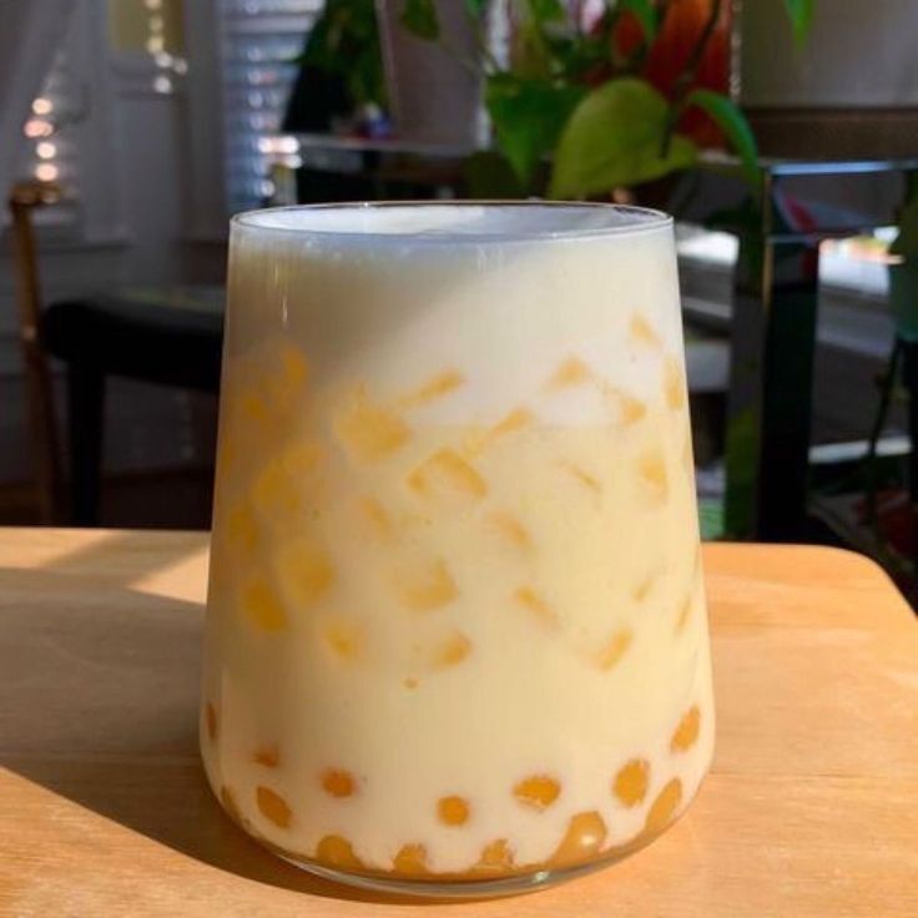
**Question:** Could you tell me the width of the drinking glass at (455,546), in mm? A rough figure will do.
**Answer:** 77

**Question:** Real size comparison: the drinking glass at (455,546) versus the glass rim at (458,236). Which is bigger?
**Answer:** drinking glass

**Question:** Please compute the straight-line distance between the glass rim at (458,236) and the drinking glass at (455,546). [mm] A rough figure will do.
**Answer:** 49

